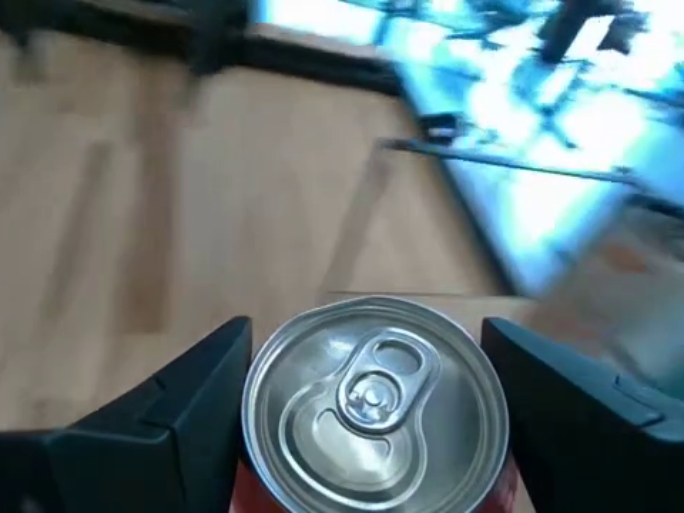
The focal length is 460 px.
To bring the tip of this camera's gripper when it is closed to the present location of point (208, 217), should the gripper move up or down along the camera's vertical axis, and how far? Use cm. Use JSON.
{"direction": "up", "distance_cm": 5.7}

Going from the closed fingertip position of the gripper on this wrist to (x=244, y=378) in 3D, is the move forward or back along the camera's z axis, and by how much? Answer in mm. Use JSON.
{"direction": "back", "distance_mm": 17}

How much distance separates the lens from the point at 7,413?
0.28 m

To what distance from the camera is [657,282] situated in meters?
0.24

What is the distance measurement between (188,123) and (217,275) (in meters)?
0.23

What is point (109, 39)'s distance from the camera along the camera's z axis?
60.7 cm

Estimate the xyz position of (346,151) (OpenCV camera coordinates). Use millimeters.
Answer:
(6, -136, 601)

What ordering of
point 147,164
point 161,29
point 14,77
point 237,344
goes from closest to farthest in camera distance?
point 237,344 → point 147,164 → point 14,77 → point 161,29

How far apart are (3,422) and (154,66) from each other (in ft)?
1.60

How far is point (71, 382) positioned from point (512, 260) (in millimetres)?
440

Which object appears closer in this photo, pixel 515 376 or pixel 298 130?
pixel 515 376

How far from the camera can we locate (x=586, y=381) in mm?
73

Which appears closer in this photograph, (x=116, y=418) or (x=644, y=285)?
(x=116, y=418)

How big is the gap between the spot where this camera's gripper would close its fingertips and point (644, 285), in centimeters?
20.2

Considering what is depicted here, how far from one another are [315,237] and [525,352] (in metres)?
0.39

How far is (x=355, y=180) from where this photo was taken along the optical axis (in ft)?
1.84

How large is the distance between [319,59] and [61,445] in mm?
774

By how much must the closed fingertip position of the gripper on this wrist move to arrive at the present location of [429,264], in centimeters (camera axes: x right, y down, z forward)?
(8.4, -1.0, 38.6)

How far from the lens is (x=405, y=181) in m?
0.59

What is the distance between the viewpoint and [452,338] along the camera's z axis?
0.308 ft

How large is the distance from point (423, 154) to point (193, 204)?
345 mm

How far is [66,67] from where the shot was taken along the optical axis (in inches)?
21.43

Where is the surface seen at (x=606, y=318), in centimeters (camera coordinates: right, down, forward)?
(15.2, 3.6, 26.7)

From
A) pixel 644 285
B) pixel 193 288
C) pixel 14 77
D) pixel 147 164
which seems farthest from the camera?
pixel 14 77

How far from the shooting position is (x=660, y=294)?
242mm

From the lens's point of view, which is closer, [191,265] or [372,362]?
[372,362]

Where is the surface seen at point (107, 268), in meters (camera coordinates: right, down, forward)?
(-0.190, 0.010, 0.370)
